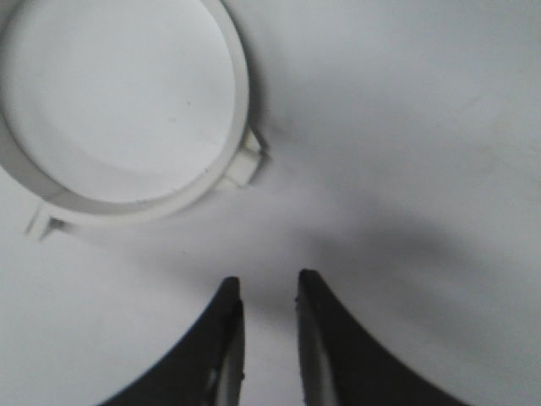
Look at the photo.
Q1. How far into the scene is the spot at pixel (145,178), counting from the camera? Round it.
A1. 8 inches

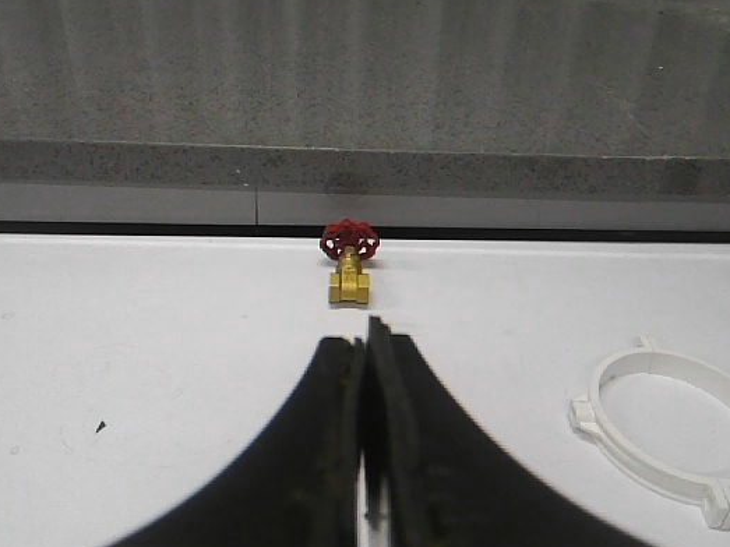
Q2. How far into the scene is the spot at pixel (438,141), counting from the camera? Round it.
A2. 24 inches

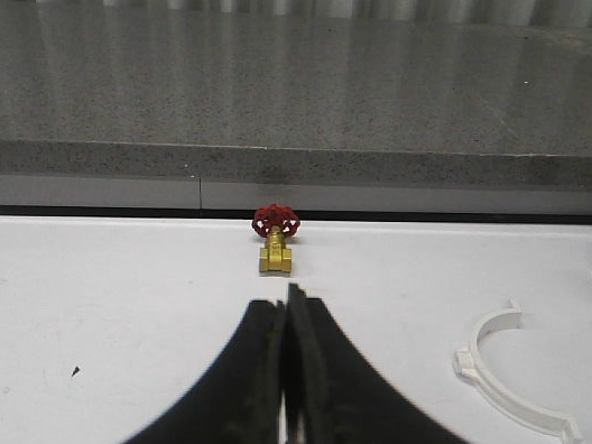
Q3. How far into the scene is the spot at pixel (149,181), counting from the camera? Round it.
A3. 24 inches

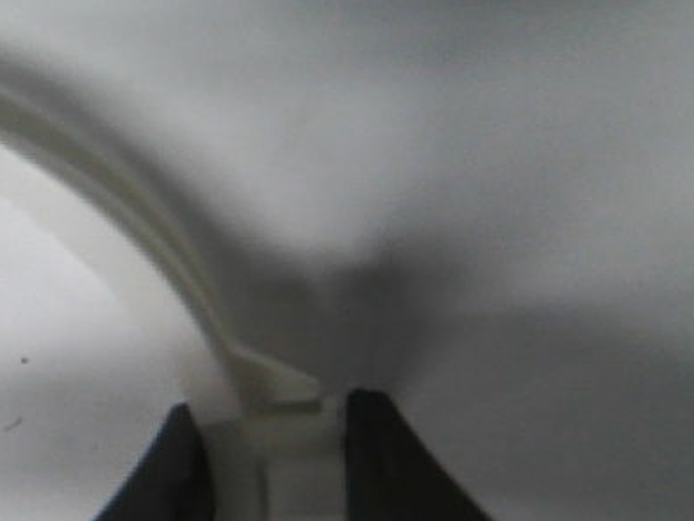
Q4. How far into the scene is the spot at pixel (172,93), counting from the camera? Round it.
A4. 5 inches

